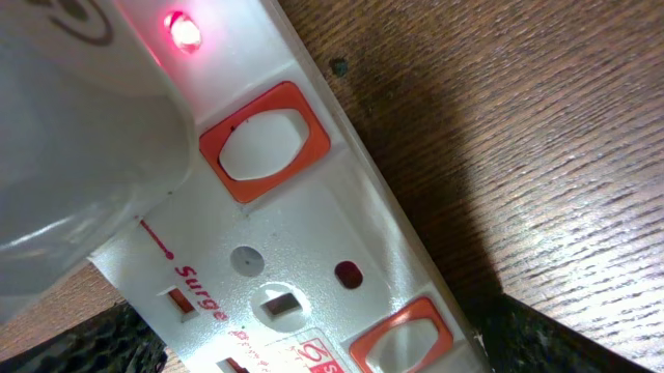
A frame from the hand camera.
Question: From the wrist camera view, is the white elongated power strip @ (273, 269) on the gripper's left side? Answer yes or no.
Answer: yes

